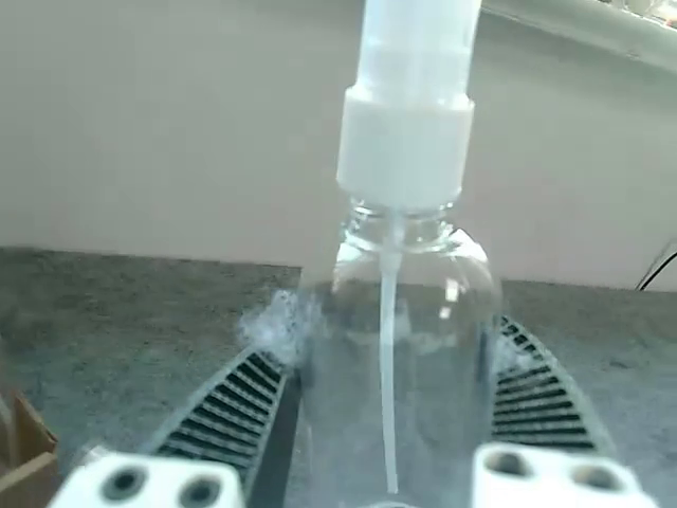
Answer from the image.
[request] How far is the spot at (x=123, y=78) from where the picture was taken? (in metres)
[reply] About 0.322 metres from the camera.
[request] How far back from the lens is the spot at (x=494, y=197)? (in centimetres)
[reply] Estimated at 46.4 centimetres.
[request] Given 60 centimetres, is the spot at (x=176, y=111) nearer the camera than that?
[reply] yes
